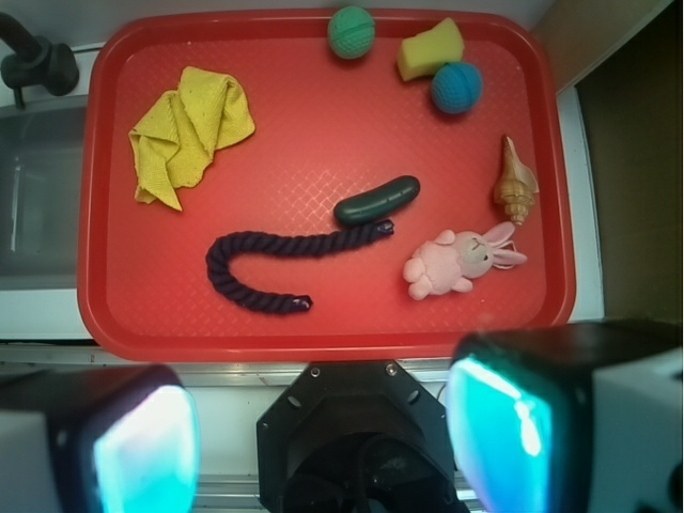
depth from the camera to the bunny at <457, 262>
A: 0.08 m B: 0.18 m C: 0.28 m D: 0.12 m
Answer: C
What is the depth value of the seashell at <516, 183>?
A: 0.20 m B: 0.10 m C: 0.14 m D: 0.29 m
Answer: D
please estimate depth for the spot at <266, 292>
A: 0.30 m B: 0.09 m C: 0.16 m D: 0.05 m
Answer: A
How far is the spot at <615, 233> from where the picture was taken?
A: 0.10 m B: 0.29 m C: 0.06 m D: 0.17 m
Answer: B
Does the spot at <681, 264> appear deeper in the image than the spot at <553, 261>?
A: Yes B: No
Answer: B
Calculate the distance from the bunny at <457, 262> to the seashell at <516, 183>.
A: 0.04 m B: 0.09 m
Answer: B
